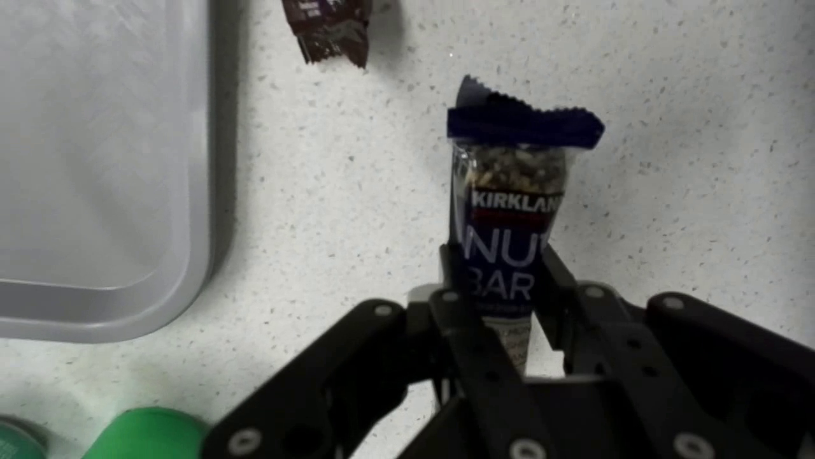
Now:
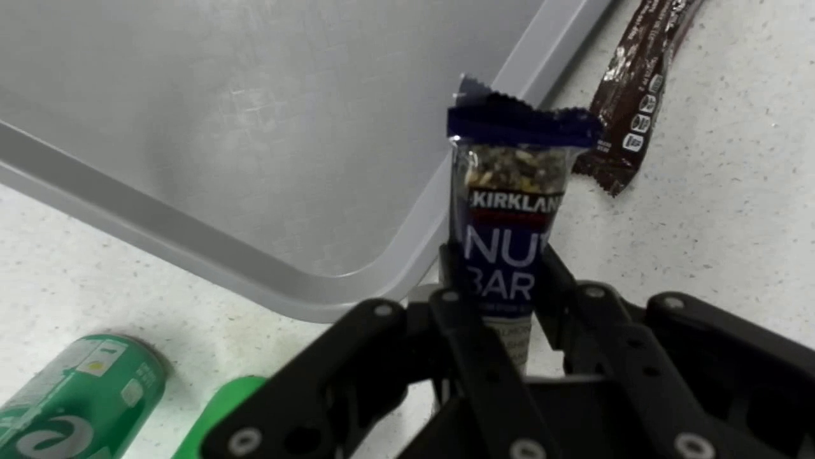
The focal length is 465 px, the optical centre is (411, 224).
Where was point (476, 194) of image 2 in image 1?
moved
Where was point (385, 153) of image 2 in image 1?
[102, 126]
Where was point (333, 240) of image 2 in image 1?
[113, 244]
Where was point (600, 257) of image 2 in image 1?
[423, 148]
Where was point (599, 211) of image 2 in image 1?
[390, 94]
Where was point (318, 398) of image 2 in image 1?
on the gripper
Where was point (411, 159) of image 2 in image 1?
[134, 120]
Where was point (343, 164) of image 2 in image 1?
[65, 157]
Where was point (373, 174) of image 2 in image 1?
[105, 156]
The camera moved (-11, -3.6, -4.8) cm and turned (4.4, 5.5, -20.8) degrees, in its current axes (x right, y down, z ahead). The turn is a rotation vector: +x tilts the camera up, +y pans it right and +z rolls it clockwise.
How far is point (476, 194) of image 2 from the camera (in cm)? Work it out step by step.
Match in image 1: it moved, so can't triangulate
Depth by eye ≈ 13.7 cm
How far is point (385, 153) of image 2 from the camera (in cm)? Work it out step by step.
Match in image 1: (102, 126)
Lens distortion: small
With the camera's turn undone = (102, 126) rotated by (-4.4, -5.5, 20.8) degrees = (95, 41)
Shift in x = 95 − 385 = -290 px
Pixels from centre = 95 − 411 = -316 px
Depth = (focal length × move right − pixels from centre × move ahead) ÷ shift = (465 × (-11) − (-316) × (-4.8)) ÷ (-290) = (-5115 − 1516.8) ÷ (-290) = -6631.8 ÷ (-290) = 22.9 cm
